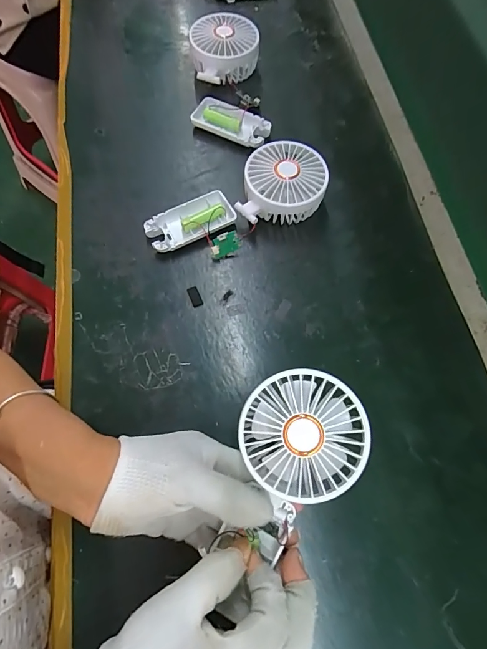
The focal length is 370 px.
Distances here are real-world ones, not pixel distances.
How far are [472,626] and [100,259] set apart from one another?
45.9cm

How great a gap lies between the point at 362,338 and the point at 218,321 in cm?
14.5

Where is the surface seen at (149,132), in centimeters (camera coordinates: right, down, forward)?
(-11.8, -24.1, 46.6)

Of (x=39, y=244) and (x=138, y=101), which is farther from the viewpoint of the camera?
(x=39, y=244)

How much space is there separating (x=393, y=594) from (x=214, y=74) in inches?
22.97

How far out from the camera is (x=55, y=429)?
0.26 m

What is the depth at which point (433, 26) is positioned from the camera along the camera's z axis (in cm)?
74.8

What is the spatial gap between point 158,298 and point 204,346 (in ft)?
0.23

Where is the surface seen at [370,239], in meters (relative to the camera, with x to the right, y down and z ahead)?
(0.141, -0.095, 0.409)

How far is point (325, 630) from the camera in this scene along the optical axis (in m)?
0.27

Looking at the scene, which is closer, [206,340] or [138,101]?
[206,340]

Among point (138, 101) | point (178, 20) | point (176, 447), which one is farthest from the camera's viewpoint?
point (178, 20)

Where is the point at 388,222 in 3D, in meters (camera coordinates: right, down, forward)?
(0.165, -0.115, 0.416)

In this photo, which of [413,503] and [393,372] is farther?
[393,372]

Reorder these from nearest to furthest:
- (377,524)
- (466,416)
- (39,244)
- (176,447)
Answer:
(176,447) < (377,524) < (466,416) < (39,244)

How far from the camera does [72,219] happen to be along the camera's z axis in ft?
1.35

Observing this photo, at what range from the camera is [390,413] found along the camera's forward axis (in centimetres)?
33.5

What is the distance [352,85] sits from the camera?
49.8 cm

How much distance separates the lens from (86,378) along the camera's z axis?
34.7 centimetres

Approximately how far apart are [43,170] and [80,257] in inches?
36.73

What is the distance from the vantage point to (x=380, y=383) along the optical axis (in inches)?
13.66

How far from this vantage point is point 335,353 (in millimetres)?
354

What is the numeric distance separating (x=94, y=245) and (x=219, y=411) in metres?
0.23
